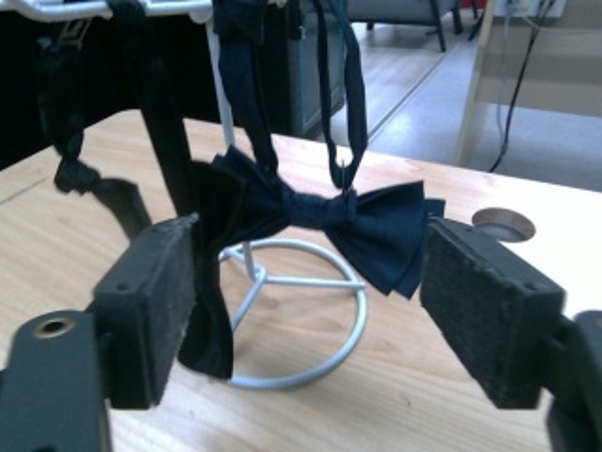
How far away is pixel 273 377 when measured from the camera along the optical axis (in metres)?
0.25

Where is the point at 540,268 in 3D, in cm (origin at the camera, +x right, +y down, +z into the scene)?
(18.0, 3.2, 31.8)

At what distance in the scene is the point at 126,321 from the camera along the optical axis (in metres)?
0.07

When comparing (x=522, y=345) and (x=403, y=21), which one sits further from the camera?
(x=403, y=21)

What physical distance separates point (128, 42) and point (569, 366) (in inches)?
5.65

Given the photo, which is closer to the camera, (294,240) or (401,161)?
(294,240)

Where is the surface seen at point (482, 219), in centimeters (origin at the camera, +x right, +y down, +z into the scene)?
(16.0, -0.6, 37.3)

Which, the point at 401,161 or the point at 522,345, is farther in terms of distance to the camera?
the point at 401,161

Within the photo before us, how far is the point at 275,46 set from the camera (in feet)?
4.60

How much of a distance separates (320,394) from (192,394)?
7.7 cm

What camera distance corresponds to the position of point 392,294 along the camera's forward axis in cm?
30.2

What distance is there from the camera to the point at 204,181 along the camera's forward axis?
16.8 cm

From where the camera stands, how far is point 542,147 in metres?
1.76

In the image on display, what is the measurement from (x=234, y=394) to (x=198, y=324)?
0.259 ft

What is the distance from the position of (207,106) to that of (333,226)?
133.0 cm

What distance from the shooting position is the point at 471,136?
5.119ft

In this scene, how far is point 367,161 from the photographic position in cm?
45.9

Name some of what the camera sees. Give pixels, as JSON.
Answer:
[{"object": "dark bow tie", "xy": [328, 221]}]
